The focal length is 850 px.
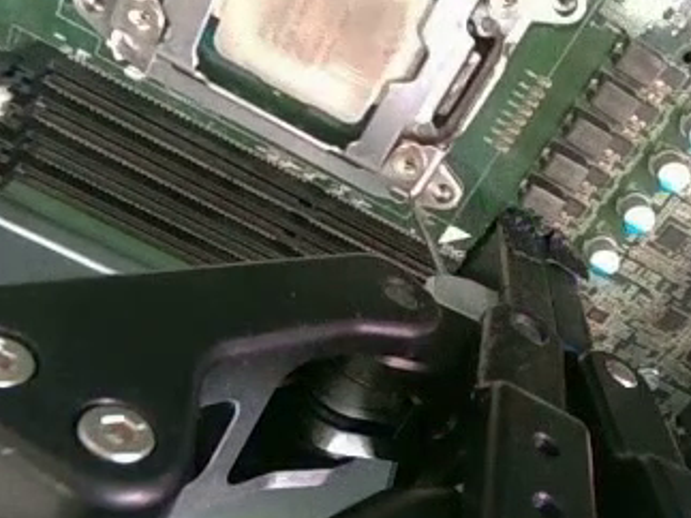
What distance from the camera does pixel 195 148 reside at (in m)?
0.223

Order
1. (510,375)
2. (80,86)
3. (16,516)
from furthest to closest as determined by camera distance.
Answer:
(80,86), (510,375), (16,516)

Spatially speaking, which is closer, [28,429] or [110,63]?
[28,429]

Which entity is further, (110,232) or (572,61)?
(110,232)

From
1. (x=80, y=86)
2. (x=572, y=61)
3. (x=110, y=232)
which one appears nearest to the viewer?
(x=572, y=61)

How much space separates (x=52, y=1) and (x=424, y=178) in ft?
0.315

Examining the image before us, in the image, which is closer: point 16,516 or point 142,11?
point 16,516

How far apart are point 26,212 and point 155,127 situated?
0.153 feet

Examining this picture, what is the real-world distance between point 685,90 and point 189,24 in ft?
0.383

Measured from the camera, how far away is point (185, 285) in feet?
0.308

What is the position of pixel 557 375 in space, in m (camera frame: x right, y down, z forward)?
(0.028, 0.015, 0.110)

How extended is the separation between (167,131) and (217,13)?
0.035 metres

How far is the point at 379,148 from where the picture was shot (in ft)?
0.689

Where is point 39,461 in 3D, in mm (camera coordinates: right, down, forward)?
(-23, 15, 67)

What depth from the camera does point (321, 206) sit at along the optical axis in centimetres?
22.5

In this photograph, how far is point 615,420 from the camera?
10.6 centimetres

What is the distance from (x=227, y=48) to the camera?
7.97 inches

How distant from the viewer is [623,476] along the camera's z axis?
0.096m

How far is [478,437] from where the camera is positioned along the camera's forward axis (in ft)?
0.292

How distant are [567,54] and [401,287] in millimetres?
110

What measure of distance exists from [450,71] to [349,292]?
0.107 meters

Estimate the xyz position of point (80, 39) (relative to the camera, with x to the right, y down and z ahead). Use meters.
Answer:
(-0.062, -0.052, 0.216)

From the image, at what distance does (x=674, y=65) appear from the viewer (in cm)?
19.5
